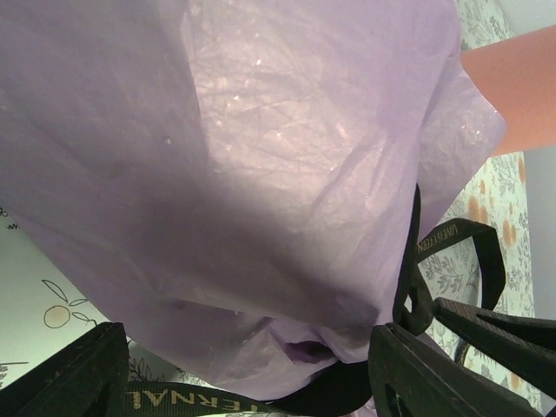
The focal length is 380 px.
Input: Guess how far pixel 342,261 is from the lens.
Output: From the lens, pixel 342,261 is about 9.7 cm away.
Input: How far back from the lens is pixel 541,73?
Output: The range from the camera to pixel 541,73 is 36.7 cm.
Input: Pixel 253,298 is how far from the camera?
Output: From where the picture was taken, pixel 253,298 is about 10.8 cm away.
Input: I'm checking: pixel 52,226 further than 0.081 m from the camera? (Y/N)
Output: Y
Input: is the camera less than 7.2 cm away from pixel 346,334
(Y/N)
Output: N
